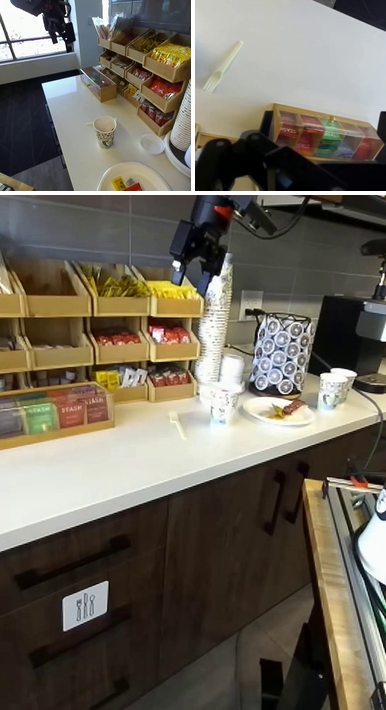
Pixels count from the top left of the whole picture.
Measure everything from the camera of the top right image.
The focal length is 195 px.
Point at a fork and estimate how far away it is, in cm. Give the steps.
Location: (224, 65)
Opposite edges: (206, 90), (242, 41)
Apparent size = √((242 − 206)² + (90 − 41)²) = 61 px
Physical size ≈ 15.4 cm
Distance = focal length × physical size / apparent size = 195 × 15.4 / 61 = 49.2 cm
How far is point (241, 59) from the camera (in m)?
0.480
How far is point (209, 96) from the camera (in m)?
0.513
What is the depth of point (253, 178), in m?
0.113
